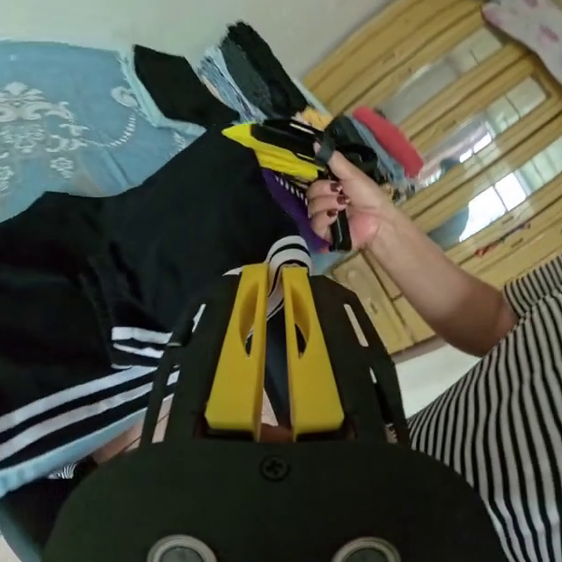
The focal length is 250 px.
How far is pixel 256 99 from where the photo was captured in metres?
0.971

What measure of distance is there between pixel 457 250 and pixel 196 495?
7.201 ft

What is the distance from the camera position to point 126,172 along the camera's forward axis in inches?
20.72

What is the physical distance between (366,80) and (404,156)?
0.808 meters

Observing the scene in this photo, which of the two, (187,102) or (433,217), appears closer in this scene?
(187,102)

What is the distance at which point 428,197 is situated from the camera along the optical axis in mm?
1656

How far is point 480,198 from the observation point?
1468 millimetres

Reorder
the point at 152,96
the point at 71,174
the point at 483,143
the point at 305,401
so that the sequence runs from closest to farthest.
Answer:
the point at 305,401 < the point at 71,174 < the point at 152,96 < the point at 483,143

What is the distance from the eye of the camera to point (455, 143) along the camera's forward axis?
142.7 cm

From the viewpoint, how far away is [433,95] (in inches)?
52.32

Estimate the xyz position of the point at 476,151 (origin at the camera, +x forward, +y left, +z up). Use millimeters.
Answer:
(1362, -1406, 920)

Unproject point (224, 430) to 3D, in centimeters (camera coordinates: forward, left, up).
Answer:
(6.2, 1.5, -4.1)

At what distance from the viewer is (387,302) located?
7.002 feet

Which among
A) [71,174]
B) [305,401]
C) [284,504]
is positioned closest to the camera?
[284,504]

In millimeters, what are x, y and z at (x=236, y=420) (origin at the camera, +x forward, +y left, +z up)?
(63, 12, -38)

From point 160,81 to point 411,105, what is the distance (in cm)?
166.0

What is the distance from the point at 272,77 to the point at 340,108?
861 mm

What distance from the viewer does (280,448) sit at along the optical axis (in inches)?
2.03

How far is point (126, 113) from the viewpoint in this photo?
60.7 cm

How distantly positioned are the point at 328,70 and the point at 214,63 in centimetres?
100.7

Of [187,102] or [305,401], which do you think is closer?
[305,401]

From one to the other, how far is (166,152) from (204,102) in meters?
0.339
